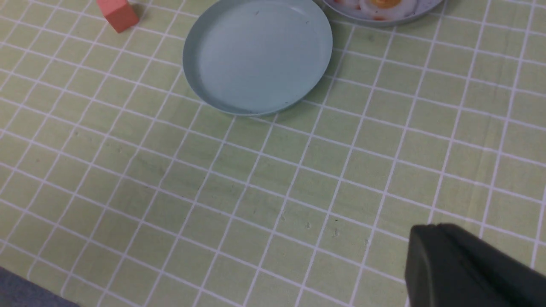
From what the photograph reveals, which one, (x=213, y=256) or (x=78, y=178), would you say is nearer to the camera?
(x=213, y=256)

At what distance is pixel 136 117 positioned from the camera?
1.606 ft

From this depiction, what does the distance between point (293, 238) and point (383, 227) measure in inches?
3.63

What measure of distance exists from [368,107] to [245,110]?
0.476ft

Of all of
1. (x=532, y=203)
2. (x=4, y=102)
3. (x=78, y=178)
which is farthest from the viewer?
(x=4, y=102)

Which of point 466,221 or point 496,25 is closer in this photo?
point 466,221

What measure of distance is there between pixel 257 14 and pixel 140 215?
297 mm

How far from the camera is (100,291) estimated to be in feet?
1.359

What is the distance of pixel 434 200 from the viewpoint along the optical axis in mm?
395

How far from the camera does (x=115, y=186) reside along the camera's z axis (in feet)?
1.502

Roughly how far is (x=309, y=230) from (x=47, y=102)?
392mm

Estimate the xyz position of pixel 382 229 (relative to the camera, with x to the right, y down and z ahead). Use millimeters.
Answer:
(103, 70, 393)

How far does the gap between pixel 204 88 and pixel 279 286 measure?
0.253 metres

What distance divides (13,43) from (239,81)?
1.194 ft

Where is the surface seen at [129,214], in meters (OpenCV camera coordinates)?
(-0.173, 0.062, 0.442)

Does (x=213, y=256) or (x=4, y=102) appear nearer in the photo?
(x=213, y=256)

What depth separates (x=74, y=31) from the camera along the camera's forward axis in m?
0.561

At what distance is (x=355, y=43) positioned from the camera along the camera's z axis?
480mm

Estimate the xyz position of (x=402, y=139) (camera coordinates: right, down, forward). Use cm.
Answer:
(13.3, -2.3, 42.4)

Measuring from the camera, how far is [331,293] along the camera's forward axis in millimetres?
378

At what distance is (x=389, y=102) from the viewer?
44.4 cm

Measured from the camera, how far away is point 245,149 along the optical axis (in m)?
0.449

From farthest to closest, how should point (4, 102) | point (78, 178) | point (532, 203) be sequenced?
point (4, 102), point (78, 178), point (532, 203)
